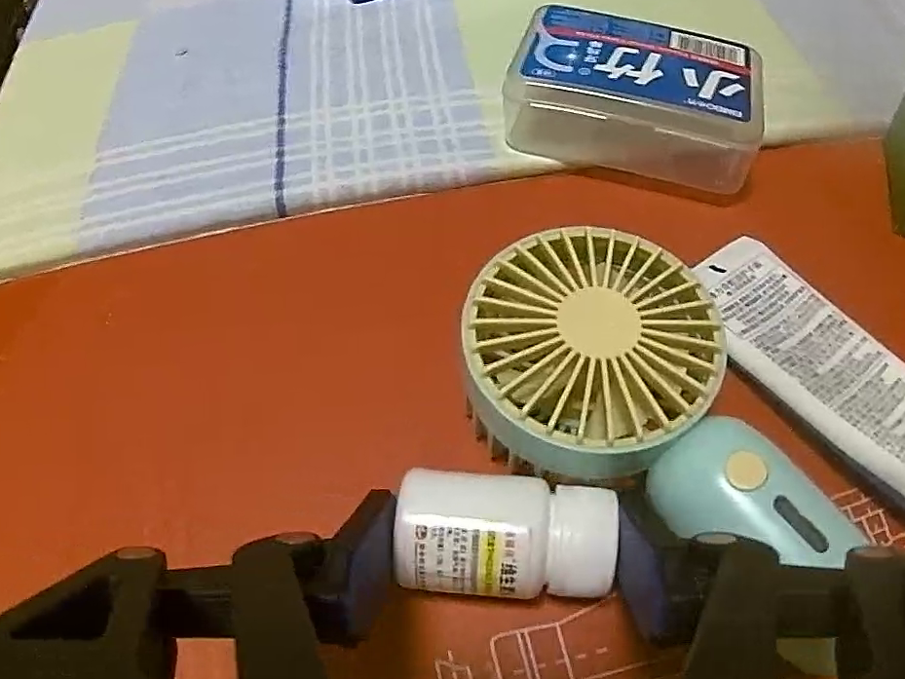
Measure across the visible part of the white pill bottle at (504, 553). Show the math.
Real size ≈ 2.6 cm
Endpoints: (501, 596), (510, 475)
Size in pixels = √((510 − 501)² + (596 − 475)²) = 121 px
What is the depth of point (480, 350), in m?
0.163
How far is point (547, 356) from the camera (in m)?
0.160
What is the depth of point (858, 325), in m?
0.200
